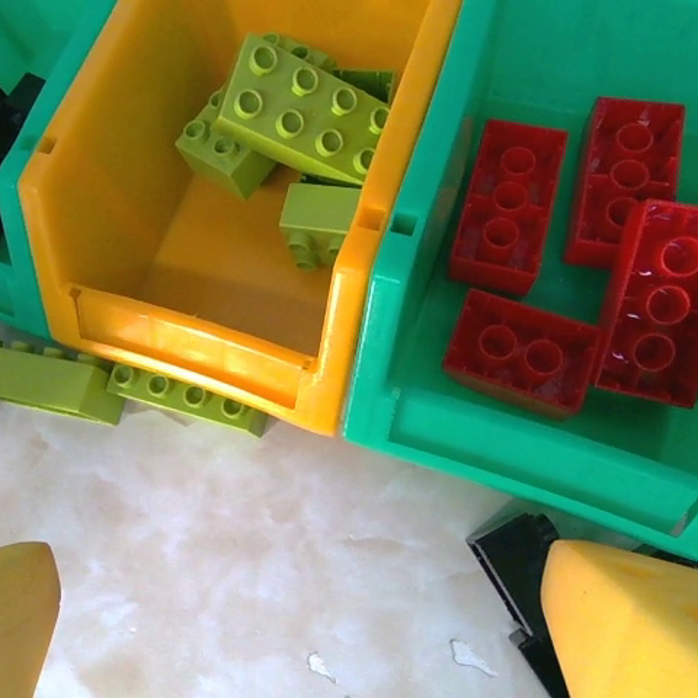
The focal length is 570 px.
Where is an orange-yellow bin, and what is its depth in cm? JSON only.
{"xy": [170, 277], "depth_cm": 25.7}
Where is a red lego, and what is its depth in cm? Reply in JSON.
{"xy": [681, 253], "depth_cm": 18.5}
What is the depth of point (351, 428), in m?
0.190
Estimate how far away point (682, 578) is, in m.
0.076
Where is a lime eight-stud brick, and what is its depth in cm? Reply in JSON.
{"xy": [287, 108], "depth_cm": 20.4}
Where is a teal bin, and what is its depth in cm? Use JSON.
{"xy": [668, 476], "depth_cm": 16.3}
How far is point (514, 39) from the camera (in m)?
0.219
